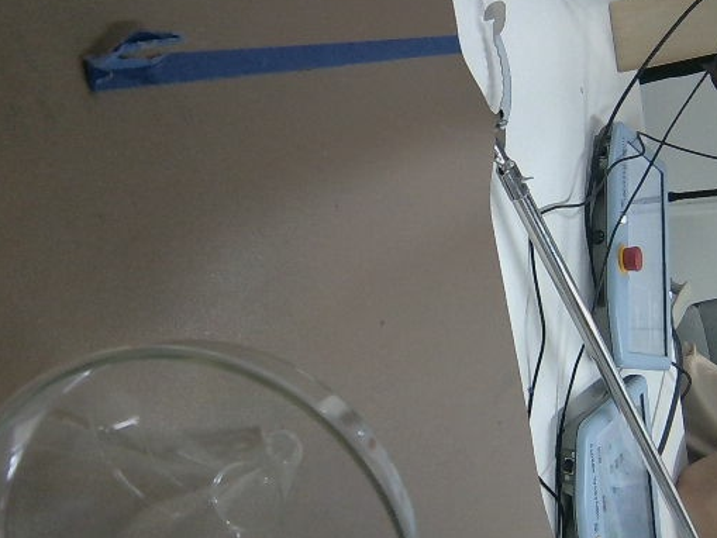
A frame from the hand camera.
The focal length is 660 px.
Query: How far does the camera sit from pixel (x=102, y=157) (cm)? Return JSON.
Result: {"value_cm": 19.7}
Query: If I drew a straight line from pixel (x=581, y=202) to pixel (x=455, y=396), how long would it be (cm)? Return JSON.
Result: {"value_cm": 48.0}
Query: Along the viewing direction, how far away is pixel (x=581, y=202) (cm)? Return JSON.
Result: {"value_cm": 74.8}
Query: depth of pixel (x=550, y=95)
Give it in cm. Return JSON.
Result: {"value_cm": 69.2}
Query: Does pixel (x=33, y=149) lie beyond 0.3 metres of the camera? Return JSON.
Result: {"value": false}
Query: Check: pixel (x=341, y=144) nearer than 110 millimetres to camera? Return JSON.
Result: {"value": false}
